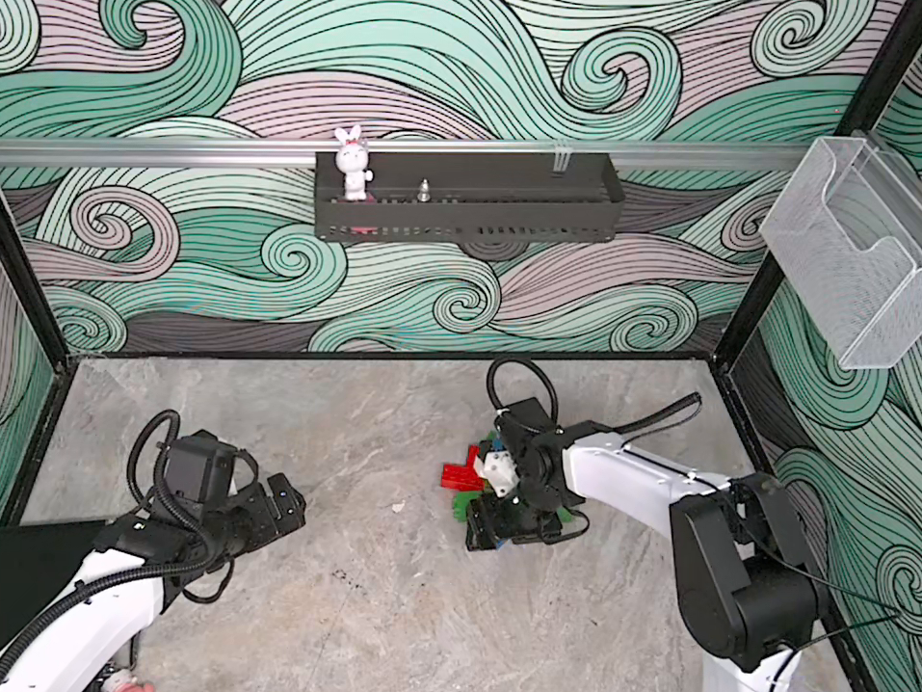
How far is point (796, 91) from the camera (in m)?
0.93
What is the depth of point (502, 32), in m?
0.86
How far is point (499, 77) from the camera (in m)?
0.91
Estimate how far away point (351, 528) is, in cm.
102.4
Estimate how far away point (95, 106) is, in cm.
93.7
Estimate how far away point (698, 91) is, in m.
0.92
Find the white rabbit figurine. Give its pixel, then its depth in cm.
(352, 158), 90.7 cm
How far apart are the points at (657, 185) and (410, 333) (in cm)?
45.1
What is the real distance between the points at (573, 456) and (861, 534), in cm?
53.6
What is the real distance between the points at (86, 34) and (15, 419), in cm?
59.6
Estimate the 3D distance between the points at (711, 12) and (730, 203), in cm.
29.5
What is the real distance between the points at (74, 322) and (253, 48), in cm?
58.5
